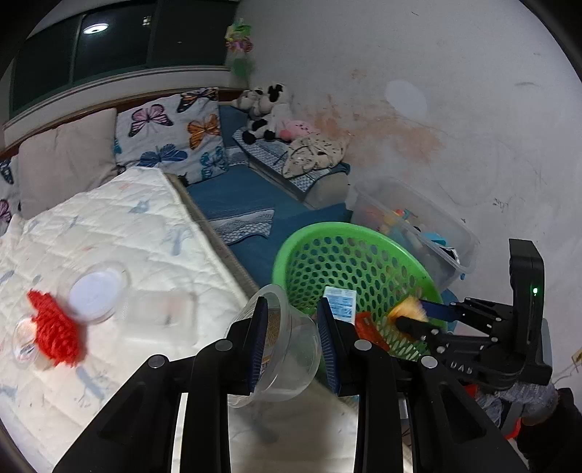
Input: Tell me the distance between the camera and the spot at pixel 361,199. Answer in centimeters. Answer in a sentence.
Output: From the lens, the spot at pixel 361,199 is about 65.2 cm away.
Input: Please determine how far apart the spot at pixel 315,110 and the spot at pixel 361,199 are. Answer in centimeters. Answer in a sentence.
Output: The direct distance between the spot at pixel 315,110 and the spot at pixel 361,199 works out to 67.7 cm.
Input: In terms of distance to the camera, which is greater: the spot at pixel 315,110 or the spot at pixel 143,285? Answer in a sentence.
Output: Checking the spot at pixel 315,110 against the spot at pixel 143,285, the farther from the camera turns out to be the spot at pixel 315,110.
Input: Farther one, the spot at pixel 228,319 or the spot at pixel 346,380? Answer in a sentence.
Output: Measured from the camera, the farther of the spot at pixel 228,319 and the spot at pixel 346,380 is the spot at pixel 228,319.
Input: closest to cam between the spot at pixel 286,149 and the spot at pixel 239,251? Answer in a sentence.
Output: Comparing the spot at pixel 286,149 and the spot at pixel 239,251, the smaller distance from the camera belongs to the spot at pixel 239,251.
